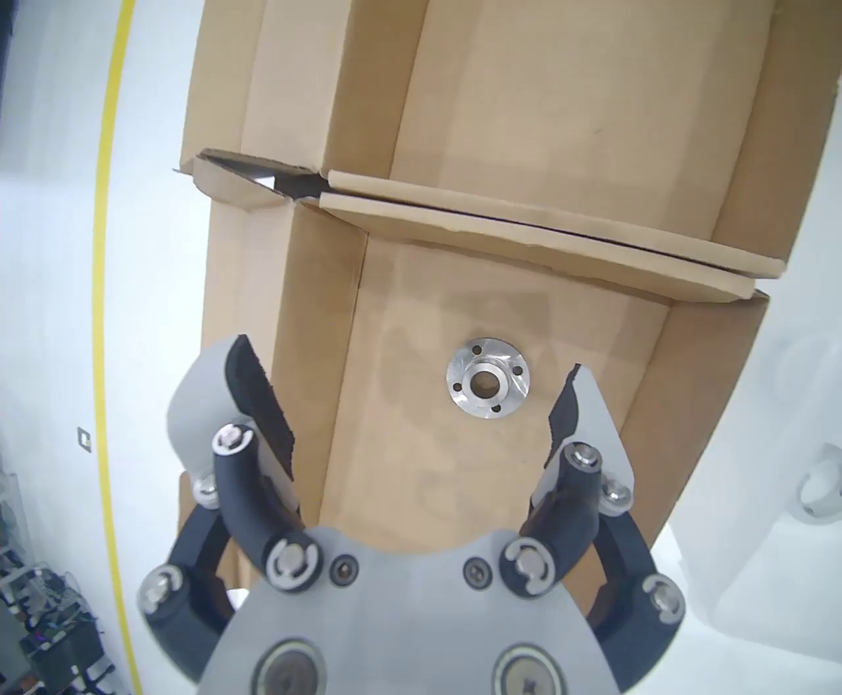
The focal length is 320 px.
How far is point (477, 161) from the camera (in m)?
0.20
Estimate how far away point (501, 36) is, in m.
0.18
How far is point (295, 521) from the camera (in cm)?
6.9
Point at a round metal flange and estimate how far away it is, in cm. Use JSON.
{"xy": [487, 372], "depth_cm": 21.2}
